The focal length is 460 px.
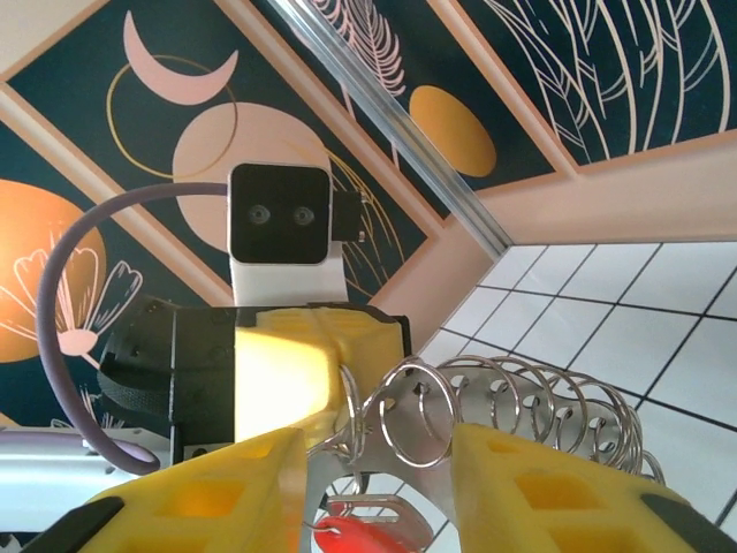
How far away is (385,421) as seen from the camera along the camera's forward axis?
11.6cm

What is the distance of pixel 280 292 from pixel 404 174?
659 millimetres

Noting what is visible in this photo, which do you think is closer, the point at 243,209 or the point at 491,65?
the point at 243,209

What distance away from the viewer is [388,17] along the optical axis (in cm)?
62.1

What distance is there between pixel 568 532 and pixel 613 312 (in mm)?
523

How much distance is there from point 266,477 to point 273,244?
132 millimetres

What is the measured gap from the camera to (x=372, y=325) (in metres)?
0.138

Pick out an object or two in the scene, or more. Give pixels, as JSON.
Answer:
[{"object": "key", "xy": [359, 536]}]

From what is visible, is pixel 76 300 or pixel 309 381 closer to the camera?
pixel 309 381

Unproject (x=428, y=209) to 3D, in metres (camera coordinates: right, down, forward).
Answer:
(0.112, -0.133, 0.838)

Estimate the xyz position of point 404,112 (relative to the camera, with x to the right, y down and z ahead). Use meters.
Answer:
(0.063, -0.289, 0.777)

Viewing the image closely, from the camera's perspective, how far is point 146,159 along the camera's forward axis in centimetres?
69.0

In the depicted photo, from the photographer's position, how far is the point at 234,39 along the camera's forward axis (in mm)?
717

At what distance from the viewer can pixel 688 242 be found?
0.518 metres

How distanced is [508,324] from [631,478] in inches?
23.80

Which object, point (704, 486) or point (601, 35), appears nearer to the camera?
point (704, 486)

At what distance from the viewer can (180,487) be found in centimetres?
6.9

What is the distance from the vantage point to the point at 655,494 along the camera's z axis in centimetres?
6.3
